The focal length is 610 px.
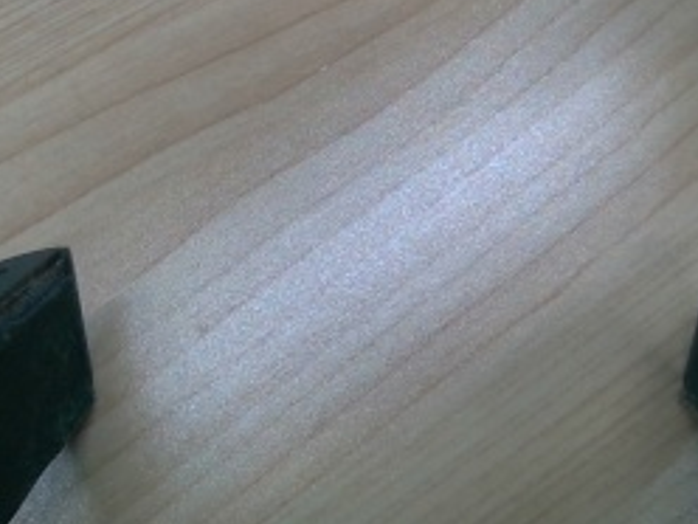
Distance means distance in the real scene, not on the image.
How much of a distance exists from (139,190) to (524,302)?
69mm

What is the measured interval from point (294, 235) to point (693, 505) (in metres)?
0.075

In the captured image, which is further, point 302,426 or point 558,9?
point 558,9

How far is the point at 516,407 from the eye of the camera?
0.312 feet

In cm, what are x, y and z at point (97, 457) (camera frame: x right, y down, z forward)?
(-3.8, 3.0, 9.1)

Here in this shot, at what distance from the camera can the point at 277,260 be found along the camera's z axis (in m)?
0.103

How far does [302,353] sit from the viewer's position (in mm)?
98

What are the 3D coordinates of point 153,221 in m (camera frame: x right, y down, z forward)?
(-0.033, -0.007, 0.105)

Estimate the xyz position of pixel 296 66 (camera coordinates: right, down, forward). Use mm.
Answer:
(-10, -37, 116)

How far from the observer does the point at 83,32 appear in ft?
0.387

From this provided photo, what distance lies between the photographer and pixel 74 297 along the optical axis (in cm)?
8.2

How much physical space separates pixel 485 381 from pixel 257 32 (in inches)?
3.05

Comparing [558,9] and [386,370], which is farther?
[558,9]

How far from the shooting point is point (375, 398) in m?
0.095

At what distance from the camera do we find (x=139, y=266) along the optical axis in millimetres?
102

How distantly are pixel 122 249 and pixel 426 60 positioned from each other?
6.6cm

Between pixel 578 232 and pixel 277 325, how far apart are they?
5.4cm

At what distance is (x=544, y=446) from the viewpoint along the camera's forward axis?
9.3 centimetres

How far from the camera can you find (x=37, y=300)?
0.240 feet

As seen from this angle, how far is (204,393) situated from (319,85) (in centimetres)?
5.9
